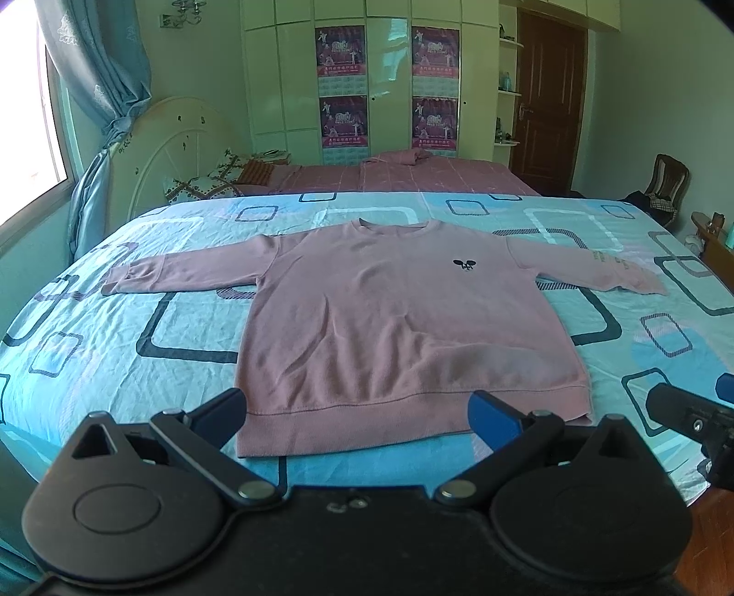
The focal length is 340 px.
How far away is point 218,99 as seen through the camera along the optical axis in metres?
1.840

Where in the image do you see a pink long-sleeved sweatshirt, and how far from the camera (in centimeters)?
[390,321], 49.9 centimeters

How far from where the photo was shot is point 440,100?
234.3cm

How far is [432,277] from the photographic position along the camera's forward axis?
598 millimetres

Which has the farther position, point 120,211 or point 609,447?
point 120,211

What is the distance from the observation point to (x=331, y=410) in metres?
0.380

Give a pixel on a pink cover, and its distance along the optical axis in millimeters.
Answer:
[403,177], 1816 millimeters

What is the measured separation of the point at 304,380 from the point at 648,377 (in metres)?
0.515

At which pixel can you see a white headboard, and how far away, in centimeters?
(169, 147), 134.8 centimeters

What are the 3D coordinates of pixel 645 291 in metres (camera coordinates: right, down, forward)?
(0.606, -0.043, 0.533)

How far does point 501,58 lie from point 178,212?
121.14 inches

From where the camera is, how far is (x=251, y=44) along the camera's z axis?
79.20 inches

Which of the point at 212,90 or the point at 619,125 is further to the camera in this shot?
the point at 619,125

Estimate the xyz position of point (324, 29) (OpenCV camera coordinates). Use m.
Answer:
(-0.266, -2.201, 1.968)

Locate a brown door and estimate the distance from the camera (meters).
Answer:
(546, 101), 2.600 meters

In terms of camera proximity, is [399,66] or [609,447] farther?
[399,66]

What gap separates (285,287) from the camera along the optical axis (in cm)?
57.7

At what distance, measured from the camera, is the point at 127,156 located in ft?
3.428

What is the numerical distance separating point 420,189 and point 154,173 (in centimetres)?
130.3

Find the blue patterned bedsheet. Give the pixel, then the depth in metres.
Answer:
[137,330], 0.484 metres

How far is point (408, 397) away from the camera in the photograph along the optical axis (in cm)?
38.4

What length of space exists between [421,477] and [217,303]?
0.424m
